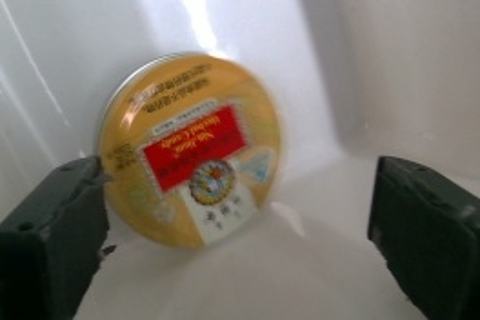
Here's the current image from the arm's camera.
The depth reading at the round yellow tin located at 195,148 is 16 centimetres.
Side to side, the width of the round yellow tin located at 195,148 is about 8 centimetres.
